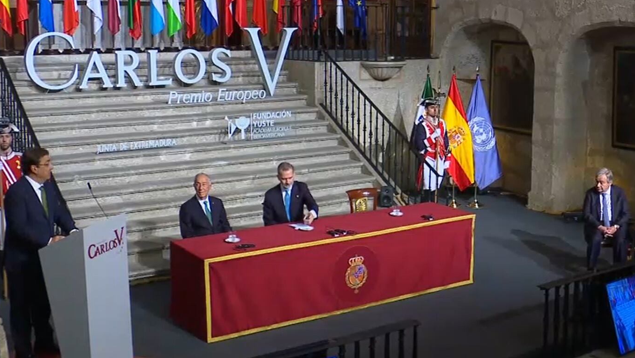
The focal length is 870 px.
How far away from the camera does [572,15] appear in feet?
36.4

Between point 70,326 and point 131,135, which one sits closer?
point 70,326

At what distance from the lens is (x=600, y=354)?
258 inches

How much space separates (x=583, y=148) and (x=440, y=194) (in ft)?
7.30

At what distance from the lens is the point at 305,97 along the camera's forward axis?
476 inches

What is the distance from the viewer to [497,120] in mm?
13418

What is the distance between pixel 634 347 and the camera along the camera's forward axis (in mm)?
6529

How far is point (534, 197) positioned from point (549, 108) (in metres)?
1.26

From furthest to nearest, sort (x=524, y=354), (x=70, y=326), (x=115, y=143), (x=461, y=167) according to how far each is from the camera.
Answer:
(x=461, y=167) → (x=115, y=143) → (x=524, y=354) → (x=70, y=326)

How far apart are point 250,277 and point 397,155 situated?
20.5 ft

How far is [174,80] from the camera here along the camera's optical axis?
11.6 meters

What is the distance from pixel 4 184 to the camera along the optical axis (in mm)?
8153

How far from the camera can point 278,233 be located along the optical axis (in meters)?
7.43

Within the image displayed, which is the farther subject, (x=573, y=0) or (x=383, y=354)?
(x=573, y=0)

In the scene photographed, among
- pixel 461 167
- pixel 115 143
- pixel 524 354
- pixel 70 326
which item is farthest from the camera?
pixel 461 167

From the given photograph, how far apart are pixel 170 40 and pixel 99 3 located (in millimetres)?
1801

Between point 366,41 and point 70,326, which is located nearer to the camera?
point 70,326

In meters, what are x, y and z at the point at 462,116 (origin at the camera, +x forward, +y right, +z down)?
(11.97, 1.99, -0.86)

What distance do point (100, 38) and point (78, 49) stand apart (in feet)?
2.22

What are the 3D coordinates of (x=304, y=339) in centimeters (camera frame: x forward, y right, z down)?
(692, -11, 127)

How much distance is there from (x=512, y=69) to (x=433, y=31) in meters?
1.38

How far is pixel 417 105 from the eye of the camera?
1298 centimetres

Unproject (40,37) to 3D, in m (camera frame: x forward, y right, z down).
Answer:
(10.41, -3.29, -1.68)
